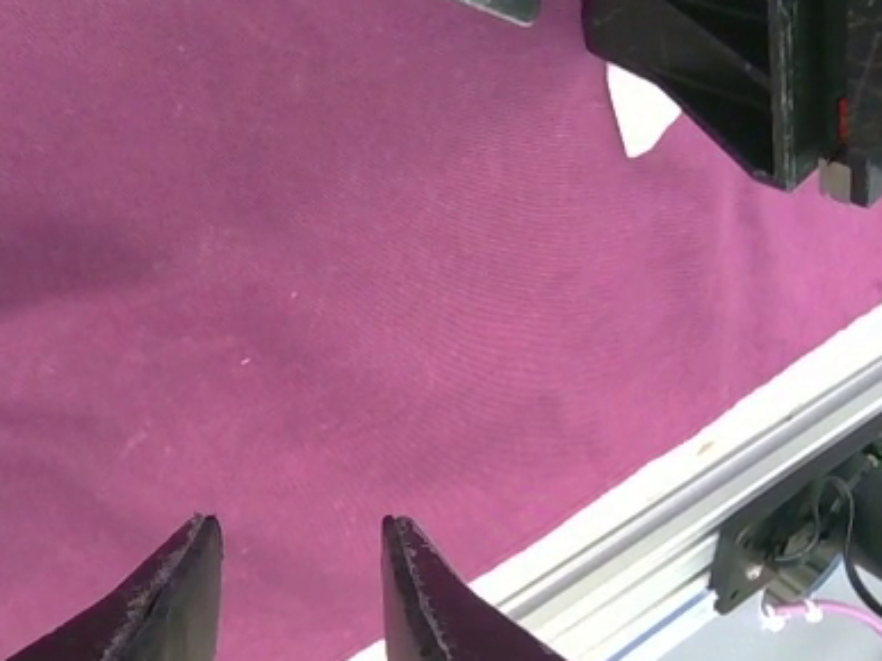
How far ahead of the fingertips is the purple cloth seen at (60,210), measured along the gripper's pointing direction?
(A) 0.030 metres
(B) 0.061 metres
B
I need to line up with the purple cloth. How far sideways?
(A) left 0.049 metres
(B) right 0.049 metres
A
